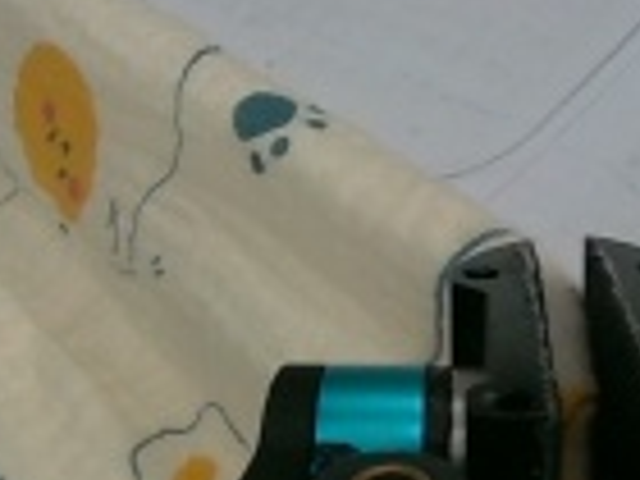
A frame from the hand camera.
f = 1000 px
point (445,413) z-depth (centimeters) = 8.2
point (624,354) camera range (centimeters) = 8.5
depth difference (point (450,139) farther than point (637,427)) (centimeters) = 12.8
depth margin point (331,16) over point (354,368) (centimeters) = 16.3
point (153,162) distance from viewpoint (centimeters) = 19.5
